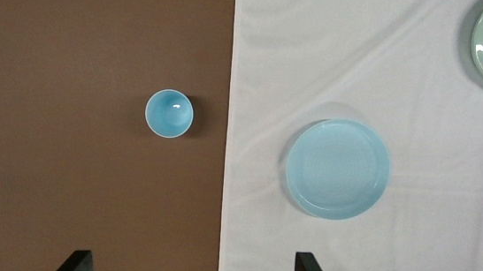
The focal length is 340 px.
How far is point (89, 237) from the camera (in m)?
0.66
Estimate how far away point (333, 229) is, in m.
0.64
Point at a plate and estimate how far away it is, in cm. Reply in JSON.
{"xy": [337, 173], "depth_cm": 62.2}
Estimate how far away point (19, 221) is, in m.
0.66
